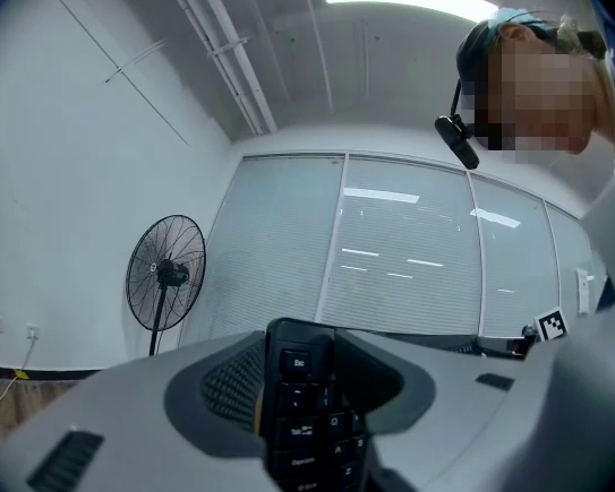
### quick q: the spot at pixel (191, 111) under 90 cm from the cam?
no

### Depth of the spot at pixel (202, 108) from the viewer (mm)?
1216 mm.

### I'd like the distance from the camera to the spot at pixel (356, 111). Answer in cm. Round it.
Roughly 154 cm.

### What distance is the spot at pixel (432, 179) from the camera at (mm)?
I'd say 1149 mm.

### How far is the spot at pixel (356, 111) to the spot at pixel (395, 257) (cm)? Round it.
My estimate is 160 cm.

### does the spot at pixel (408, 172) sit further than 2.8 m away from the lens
no

